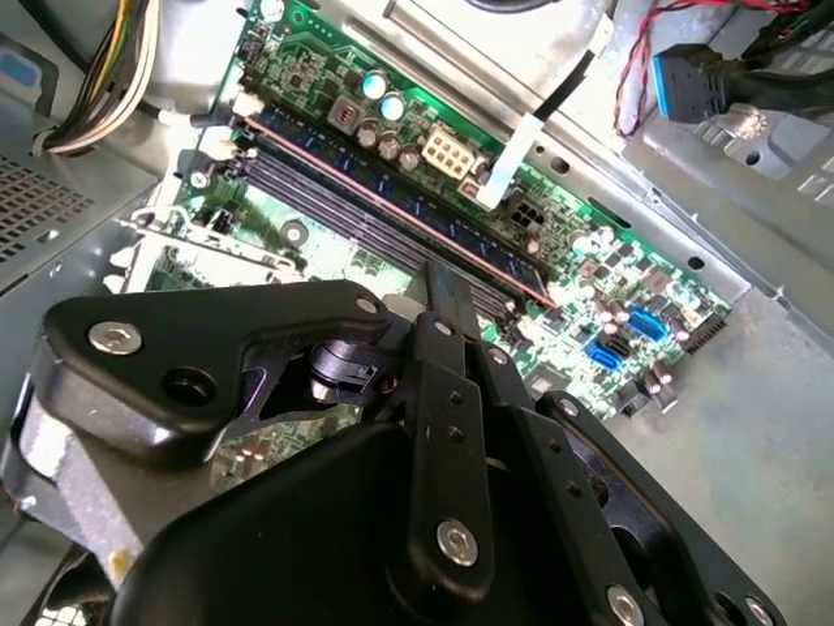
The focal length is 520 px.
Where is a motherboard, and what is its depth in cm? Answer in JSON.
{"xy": [352, 176], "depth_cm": 18.5}
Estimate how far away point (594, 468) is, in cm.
10.5
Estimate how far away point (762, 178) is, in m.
0.14
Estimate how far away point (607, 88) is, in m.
0.21
